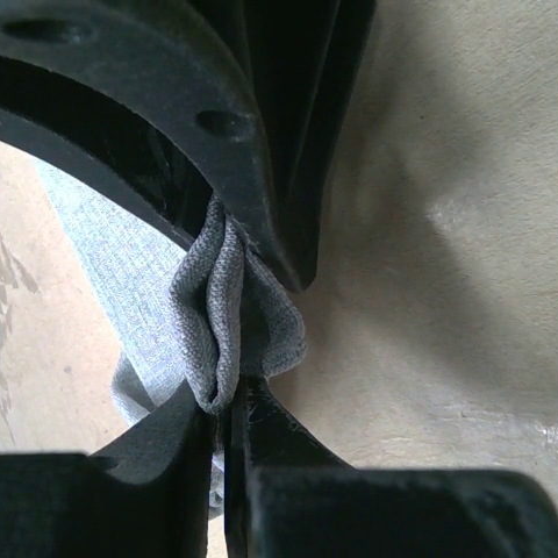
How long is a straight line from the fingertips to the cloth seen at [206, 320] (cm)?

It's 4.3cm.

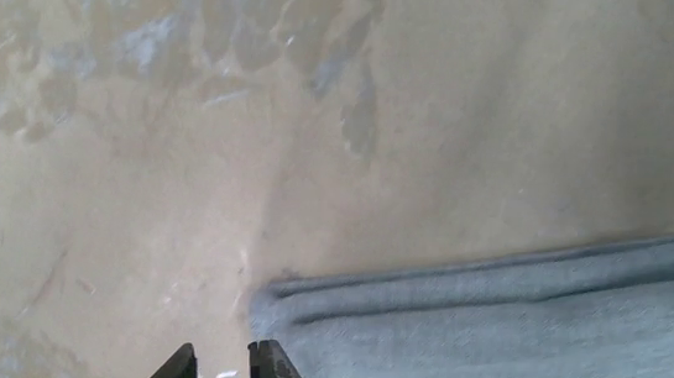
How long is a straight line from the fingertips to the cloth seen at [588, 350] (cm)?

It's 13.5cm.

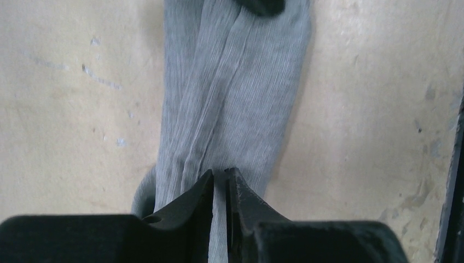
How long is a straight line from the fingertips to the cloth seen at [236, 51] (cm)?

It's 7.3cm.

